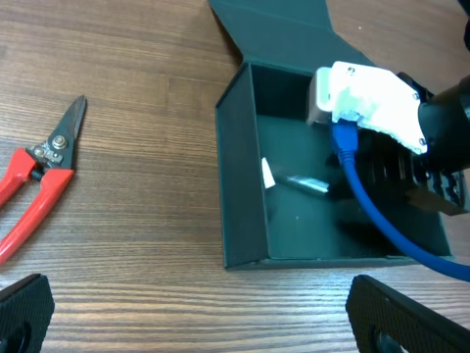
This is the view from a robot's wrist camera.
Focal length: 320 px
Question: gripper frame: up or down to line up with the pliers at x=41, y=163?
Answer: down

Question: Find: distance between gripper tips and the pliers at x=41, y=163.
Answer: 22.7 cm

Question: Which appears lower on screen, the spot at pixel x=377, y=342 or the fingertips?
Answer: the spot at pixel x=377, y=342

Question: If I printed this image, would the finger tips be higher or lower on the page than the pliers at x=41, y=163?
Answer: lower

